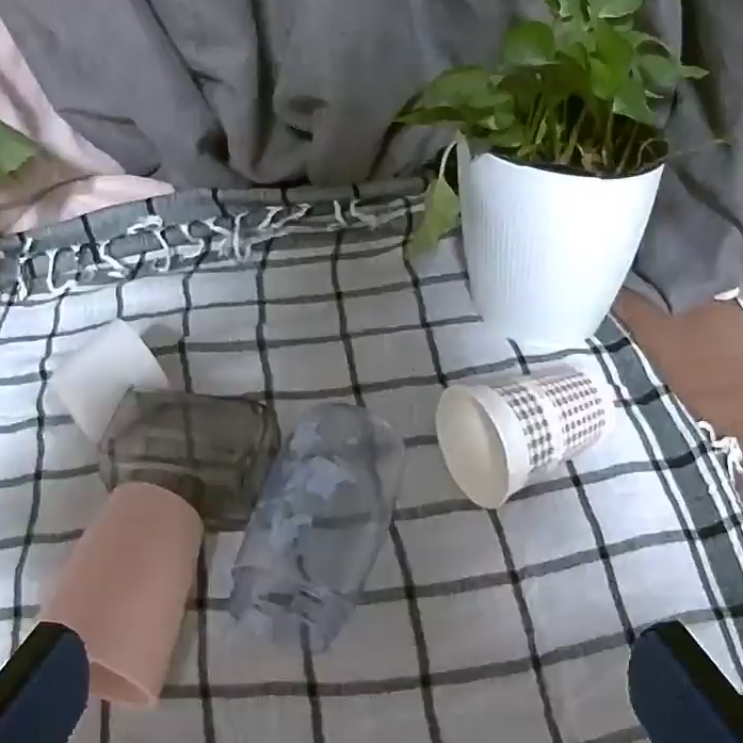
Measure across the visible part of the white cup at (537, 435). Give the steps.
True size: about 10.3 cm
Edges: (441, 452), (606, 423)
Size in the image = sqrt((606 - 441)^2 + (452 - 423)^2) = 168 px
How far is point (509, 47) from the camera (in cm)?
29.2
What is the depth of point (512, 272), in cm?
42.7
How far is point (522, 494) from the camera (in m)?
0.394
